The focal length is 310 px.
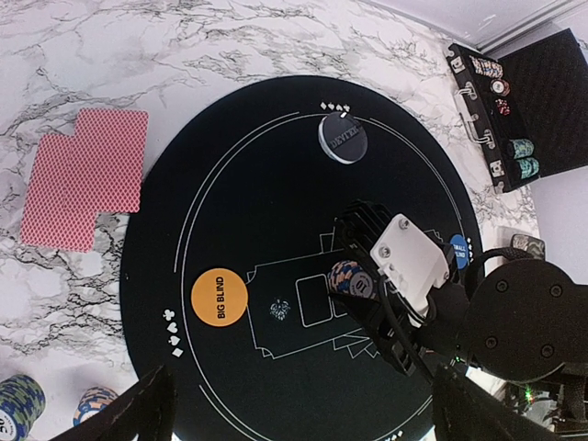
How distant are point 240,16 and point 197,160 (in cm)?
19.6

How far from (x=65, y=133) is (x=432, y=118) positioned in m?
0.47

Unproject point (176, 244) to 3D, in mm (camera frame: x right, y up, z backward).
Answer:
(-101, -15, -242)

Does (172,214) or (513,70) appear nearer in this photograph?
(172,214)

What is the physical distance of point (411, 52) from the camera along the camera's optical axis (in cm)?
44.0

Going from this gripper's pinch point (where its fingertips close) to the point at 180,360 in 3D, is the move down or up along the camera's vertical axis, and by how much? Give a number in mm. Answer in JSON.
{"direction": "down", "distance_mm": 58}

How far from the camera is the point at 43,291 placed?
186 mm

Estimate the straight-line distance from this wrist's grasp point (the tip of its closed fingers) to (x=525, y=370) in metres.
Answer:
0.10

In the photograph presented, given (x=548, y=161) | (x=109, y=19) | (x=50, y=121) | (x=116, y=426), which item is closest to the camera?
(x=116, y=426)

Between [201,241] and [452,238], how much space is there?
32.7 cm

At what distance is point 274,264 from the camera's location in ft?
0.91

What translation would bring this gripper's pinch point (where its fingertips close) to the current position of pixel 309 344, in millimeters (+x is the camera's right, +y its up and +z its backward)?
(8, -59, -188)

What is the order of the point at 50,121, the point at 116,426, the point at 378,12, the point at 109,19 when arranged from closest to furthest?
1. the point at 116,426
2. the point at 50,121
3. the point at 109,19
4. the point at 378,12

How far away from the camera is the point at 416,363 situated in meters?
0.21

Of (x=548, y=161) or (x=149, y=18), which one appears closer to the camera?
(x=149, y=18)

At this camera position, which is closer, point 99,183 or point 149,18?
point 99,183

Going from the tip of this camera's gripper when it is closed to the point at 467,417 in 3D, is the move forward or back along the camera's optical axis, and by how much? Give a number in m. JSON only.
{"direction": "back", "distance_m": 0.026}

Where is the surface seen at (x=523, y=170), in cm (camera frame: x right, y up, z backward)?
(44.6, 11.2, -50.3)

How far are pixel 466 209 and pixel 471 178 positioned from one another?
0.07 meters

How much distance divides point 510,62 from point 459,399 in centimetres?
77.0

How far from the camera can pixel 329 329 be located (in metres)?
0.29

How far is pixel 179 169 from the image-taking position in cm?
25.1

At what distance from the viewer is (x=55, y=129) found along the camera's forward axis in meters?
0.20

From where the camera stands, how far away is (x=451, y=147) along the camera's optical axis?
0.44m

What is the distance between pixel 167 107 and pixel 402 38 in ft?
1.33

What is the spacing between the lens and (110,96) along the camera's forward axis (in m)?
0.23

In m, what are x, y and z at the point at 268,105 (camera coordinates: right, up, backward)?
(-0.032, 0.124, -0.300)
